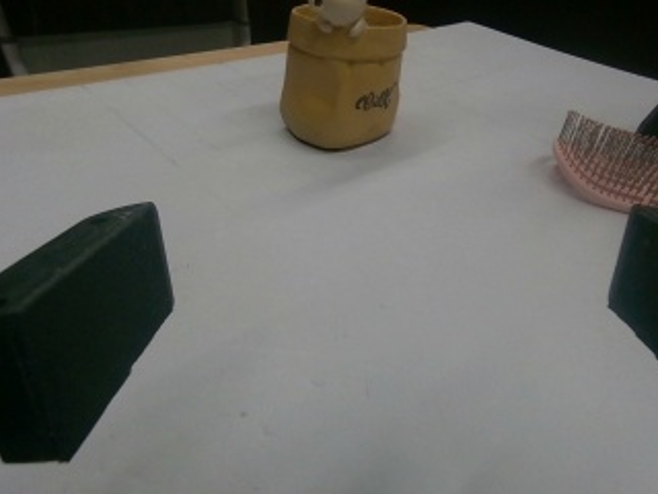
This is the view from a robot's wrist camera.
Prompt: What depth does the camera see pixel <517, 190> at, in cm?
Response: 27.9 cm.

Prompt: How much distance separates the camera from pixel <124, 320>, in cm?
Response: 7.5 cm.

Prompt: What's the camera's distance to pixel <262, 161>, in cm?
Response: 28.8 cm.

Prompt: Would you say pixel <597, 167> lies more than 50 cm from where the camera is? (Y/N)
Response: N.

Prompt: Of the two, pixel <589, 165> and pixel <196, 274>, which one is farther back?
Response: Pixel <589, 165>.

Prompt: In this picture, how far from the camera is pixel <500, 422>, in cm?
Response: 15.2 cm.

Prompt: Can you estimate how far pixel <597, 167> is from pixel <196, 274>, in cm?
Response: 25.0 cm.

